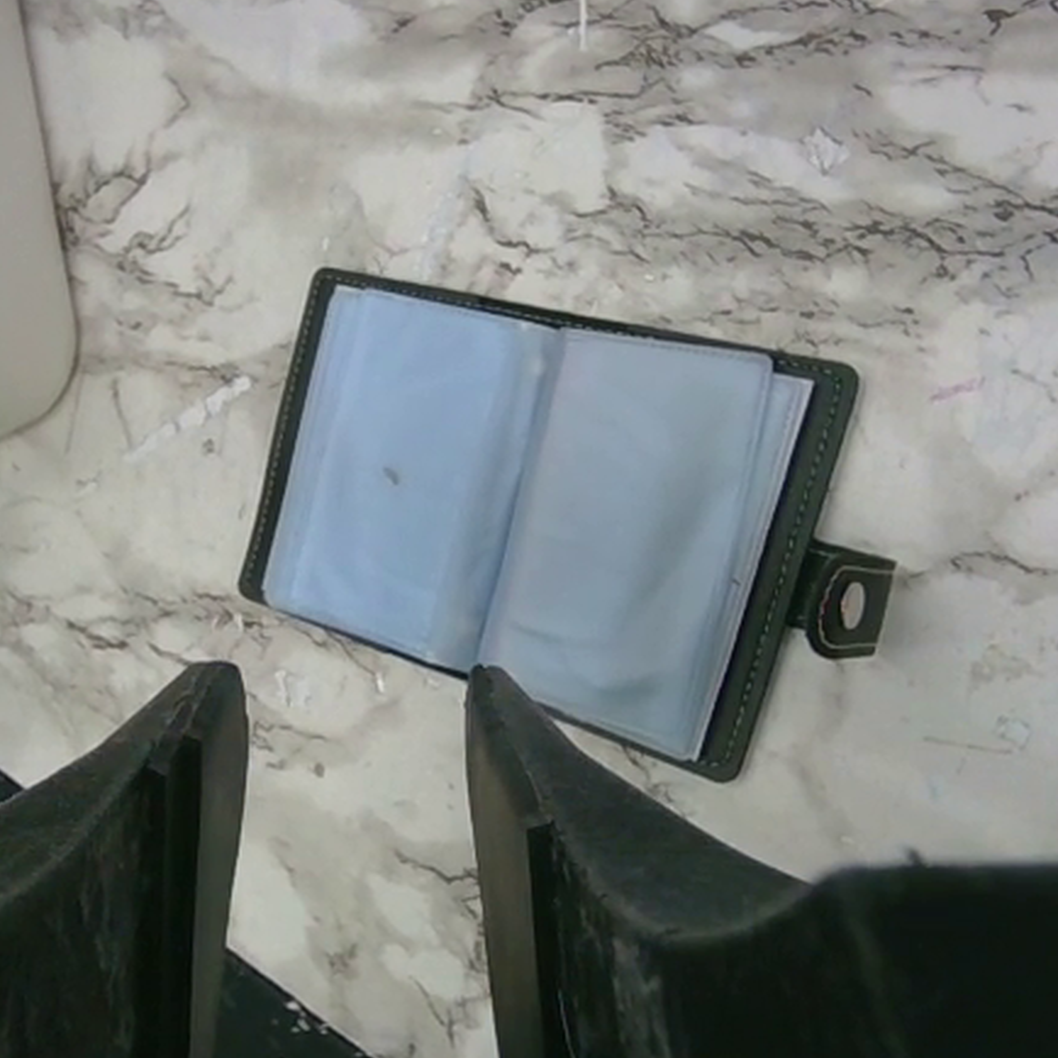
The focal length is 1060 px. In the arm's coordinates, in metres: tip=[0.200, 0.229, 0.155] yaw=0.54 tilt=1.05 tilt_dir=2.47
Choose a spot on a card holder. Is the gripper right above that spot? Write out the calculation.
Card holder: at (457, 461)
Where the gripper would land: (640, 660)
Error right in the picture: about -0.051 m
Error up in the picture: about 0.054 m
Picture right, in the arm's axes = (cos(yaw), sin(yaw)) = (cos(0.54), sin(0.54)) = (0.858, 0.514)
Picture up, in the arm's axes = (-sin(yaw), cos(yaw)) = (-0.514, 0.858)
Move = error right * picture right + error up * picture up = -0.051 * (0.858, 0.514) + 0.054 * (-0.514, 0.858) = (-0.072, 0.020) m
New position = tip + move = (0.200, 0.229) + (-0.072, 0.020) = (0.128, 0.249) m
Distance to move = sqrt((-0.072)^2 + 0.020^2) = 0.075 m
Lined up (within 0.02 m)? 0.075 >= 0.02, so no
